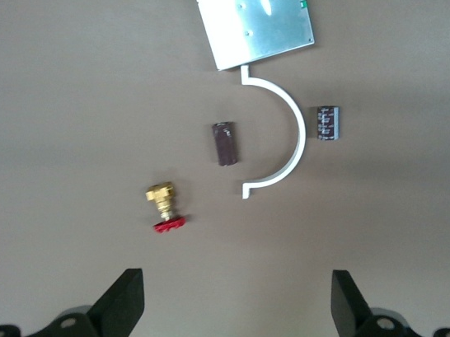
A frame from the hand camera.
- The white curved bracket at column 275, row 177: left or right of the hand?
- Right for the white curved bracket at column 275, row 177.
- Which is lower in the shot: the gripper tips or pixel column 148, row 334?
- In the shot, pixel column 148, row 334 appears lower than the gripper tips.
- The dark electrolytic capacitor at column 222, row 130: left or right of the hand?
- Left for the dark electrolytic capacitor at column 222, row 130.
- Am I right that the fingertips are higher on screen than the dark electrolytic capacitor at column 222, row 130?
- No.
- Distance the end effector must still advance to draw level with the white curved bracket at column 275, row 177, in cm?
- 32.2 cm in the pointing direction.
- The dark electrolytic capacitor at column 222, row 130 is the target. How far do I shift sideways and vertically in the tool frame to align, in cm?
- Shift 4.0 cm left and 8.8 cm up.
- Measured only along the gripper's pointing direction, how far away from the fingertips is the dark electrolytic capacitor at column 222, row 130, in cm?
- Close to 30.9 cm.
